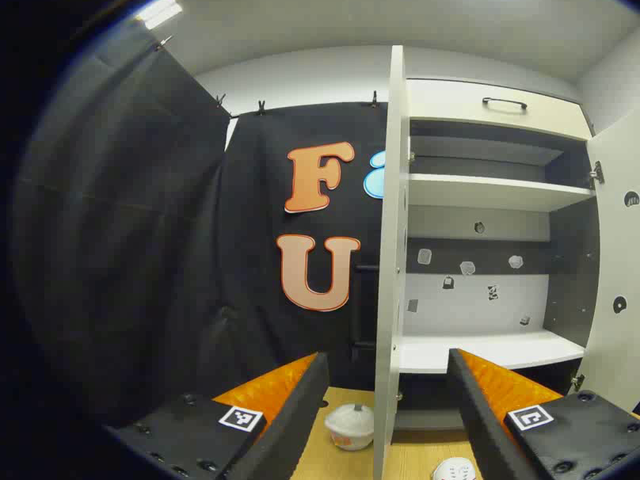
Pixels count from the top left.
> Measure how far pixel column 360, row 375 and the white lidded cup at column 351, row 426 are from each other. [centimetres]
40.6 cm.
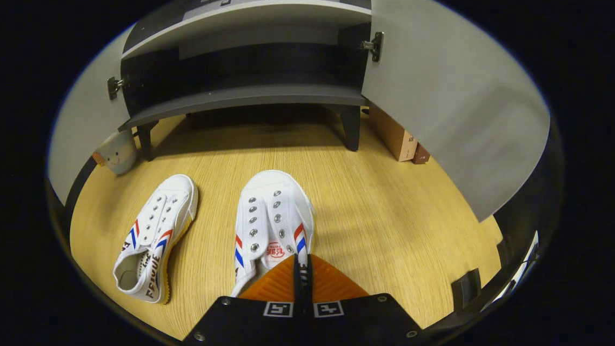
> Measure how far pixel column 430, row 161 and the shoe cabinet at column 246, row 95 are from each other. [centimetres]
40.5 cm.
